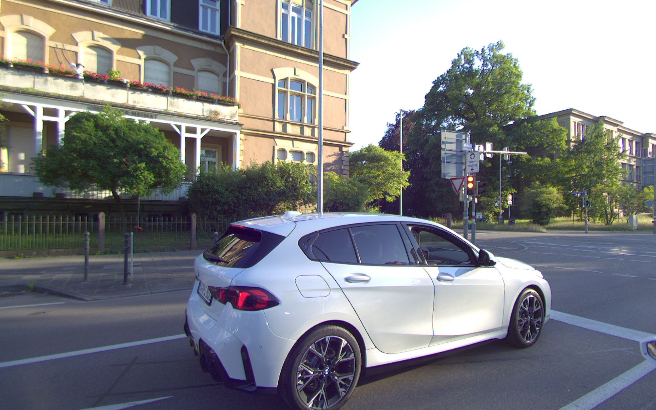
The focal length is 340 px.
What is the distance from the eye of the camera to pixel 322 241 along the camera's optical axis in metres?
2.72

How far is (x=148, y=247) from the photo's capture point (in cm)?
1192

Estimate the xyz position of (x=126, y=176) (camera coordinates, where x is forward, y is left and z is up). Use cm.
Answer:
(1129, 684, 100)

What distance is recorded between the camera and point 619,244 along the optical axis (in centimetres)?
1590

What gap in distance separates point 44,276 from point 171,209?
332 inches

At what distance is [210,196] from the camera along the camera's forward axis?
14020 mm

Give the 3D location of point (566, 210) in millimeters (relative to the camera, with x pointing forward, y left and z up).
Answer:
(42167, -29591, -347)

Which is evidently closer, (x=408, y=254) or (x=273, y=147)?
(x=408, y=254)

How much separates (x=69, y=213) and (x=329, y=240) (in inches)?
613

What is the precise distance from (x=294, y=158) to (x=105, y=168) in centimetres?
1038

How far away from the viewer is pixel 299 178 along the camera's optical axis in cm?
1597

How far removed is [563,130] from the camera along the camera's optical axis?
50.1 meters

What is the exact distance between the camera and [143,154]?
11912 mm

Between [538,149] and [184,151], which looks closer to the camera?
[184,151]

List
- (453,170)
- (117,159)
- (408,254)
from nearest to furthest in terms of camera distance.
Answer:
1. (408,254)
2. (117,159)
3. (453,170)

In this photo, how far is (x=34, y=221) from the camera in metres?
13.2

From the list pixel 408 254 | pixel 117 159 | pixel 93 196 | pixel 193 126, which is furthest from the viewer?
pixel 193 126

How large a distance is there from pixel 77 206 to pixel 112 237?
3290 mm

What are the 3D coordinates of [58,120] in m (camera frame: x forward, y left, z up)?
(13.84, 11.18, 3.42)

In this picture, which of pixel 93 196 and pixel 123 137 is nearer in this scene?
pixel 123 137

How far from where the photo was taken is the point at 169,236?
1353 centimetres

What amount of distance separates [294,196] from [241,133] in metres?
5.07

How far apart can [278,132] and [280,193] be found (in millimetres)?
5174
